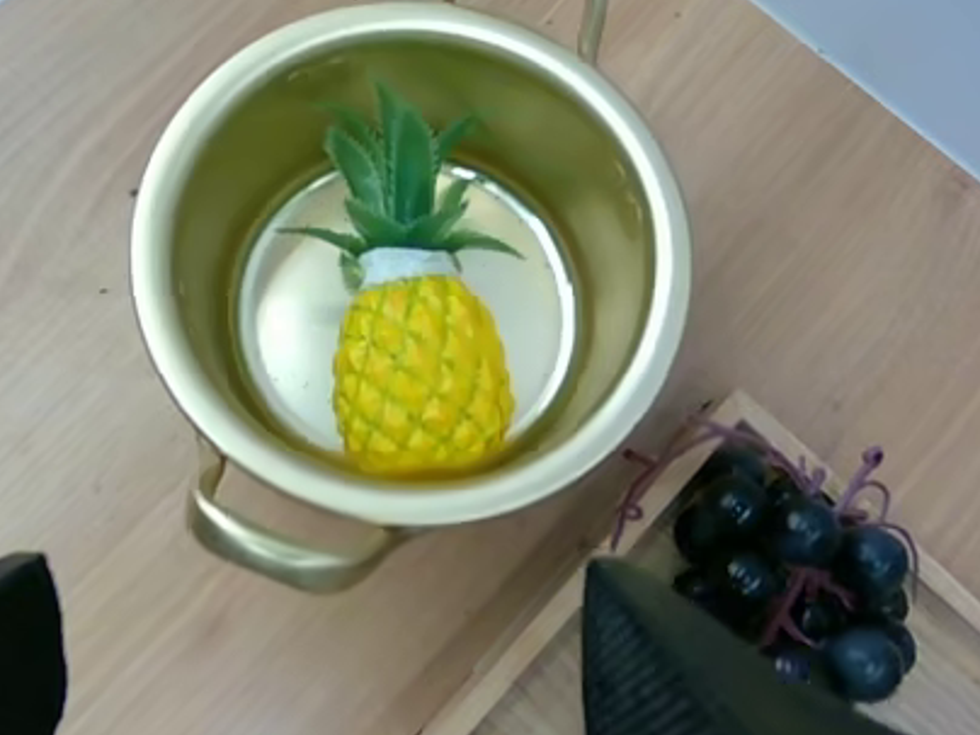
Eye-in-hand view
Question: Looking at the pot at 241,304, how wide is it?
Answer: 162 mm

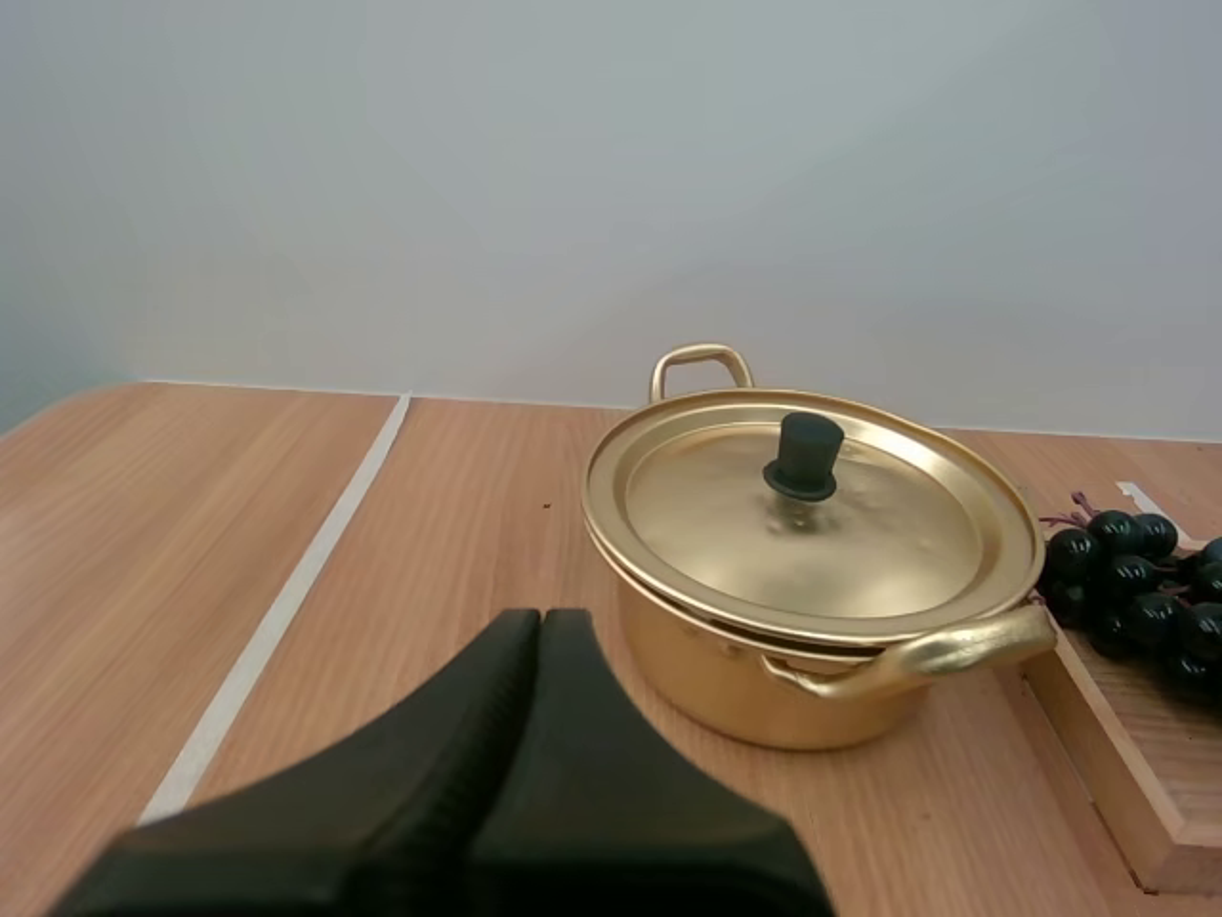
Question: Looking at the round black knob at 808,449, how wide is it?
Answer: 21 mm

